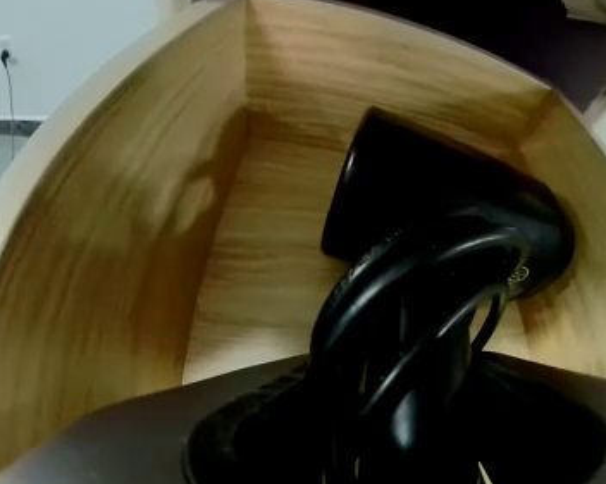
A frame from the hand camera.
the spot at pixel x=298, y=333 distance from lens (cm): 13
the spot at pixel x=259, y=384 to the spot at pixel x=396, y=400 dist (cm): 4
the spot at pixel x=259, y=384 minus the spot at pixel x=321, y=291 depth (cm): -6
